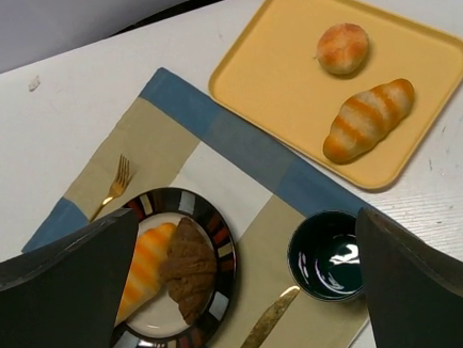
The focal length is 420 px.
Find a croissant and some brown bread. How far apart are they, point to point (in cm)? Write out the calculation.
Croissant: pixel (145, 269), depth ≈ 51.1 cm
Brown bread: pixel (190, 269), depth ≈ 48.1 cm
Offset in the image plane ≈ 6.1 cm
Depth offset = 51.1 − 48.1 = 3.0 cm
Distance = √(offset in the image plane² + depth offset²) = √(6.1² + 3.0²) = 6.8 cm
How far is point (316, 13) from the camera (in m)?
0.596
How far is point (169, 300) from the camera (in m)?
0.532
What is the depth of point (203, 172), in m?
0.579
